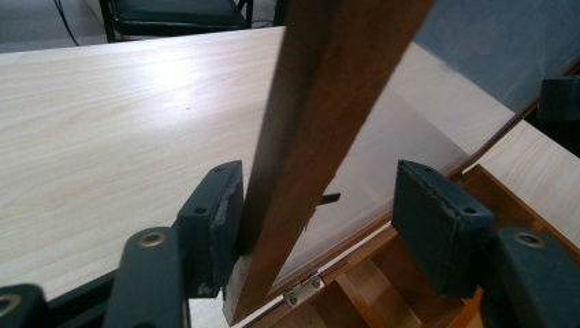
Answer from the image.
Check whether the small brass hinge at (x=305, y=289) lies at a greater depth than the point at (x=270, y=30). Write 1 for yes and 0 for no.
0

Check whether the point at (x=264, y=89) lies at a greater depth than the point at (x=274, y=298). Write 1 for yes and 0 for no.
1

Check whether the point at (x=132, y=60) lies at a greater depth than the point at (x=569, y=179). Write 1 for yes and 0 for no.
0

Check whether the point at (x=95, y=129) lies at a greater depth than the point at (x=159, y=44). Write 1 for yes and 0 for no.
0

